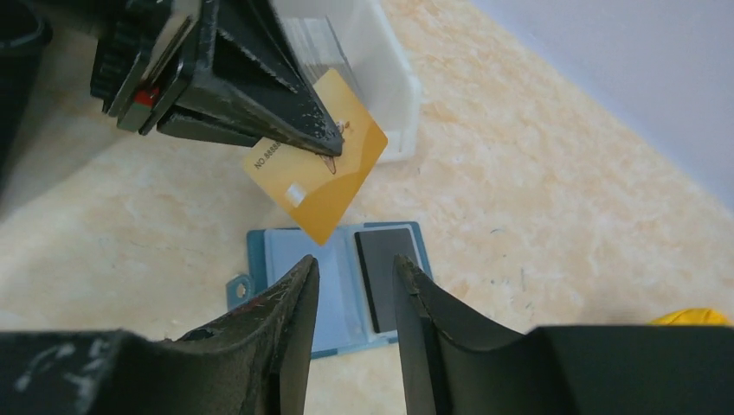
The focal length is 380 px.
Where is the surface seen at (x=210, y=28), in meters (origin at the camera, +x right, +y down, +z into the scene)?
(-0.054, -0.063, 0.128)

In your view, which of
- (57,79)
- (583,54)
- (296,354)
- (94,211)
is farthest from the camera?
(583,54)

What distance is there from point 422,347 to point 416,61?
44.4cm

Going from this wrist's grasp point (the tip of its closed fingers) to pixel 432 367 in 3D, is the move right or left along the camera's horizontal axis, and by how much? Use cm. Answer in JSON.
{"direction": "right", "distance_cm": 1.6}

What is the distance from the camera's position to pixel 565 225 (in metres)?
0.437

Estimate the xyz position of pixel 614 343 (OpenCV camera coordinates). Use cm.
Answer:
(2.2, 1.2, 3.3)

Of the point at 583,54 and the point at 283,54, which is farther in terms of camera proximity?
the point at 583,54

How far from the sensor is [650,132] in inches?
23.14

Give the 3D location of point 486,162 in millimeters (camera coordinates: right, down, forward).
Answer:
(139, -56, 435)

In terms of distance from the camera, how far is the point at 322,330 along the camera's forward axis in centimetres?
27.6

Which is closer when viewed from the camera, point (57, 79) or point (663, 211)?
point (57, 79)

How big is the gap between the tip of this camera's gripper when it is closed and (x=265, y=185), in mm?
52

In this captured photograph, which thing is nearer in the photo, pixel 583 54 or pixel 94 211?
pixel 94 211

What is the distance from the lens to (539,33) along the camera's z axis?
57.6 centimetres

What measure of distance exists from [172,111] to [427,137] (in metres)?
0.309

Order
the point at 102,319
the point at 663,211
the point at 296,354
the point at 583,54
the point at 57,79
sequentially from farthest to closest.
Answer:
the point at 583,54
the point at 663,211
the point at 57,79
the point at 102,319
the point at 296,354

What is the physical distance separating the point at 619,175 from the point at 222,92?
559 millimetres

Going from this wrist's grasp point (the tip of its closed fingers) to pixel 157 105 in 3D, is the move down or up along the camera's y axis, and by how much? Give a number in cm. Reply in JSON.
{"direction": "up", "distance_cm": 6.0}

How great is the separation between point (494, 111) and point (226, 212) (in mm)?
354

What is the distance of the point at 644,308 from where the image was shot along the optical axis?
42.4 centimetres

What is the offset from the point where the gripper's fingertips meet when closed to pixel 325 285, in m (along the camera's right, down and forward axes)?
(-0.028, 0.039, 0.144)

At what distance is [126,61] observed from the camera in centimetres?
12.9

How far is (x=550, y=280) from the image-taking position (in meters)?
0.392

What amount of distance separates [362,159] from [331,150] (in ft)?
0.090

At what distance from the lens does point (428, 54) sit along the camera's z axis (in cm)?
48.1

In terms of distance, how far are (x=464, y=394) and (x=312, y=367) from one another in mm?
243

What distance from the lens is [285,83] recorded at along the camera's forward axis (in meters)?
0.166
